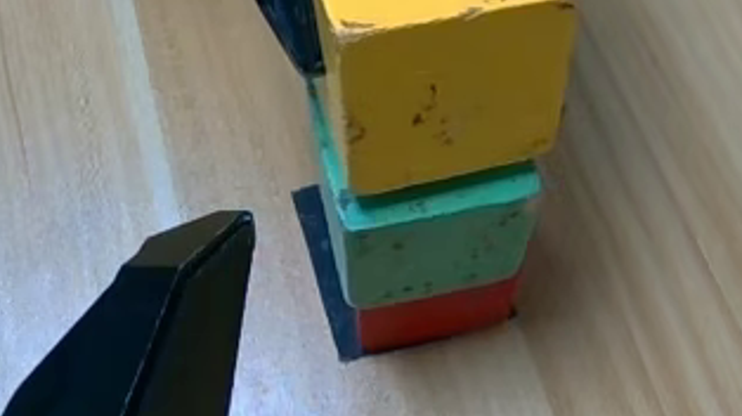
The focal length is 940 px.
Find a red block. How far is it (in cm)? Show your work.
Position in the image: (440, 313)
Endpoints: (358, 335), (516, 296)
Size in the image = sqrt((516 - 358)^2 + (335 - 296)^2) = 163 px
Actual size ≈ 4.0 cm
Distance = focal length * actual size / size in the image = 940 * 4.0 / 163 = 23.1 cm
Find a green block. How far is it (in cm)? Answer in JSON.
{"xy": [431, 232], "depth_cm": 19.0}
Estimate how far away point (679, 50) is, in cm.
29.1
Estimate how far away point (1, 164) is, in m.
0.26
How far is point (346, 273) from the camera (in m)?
0.20
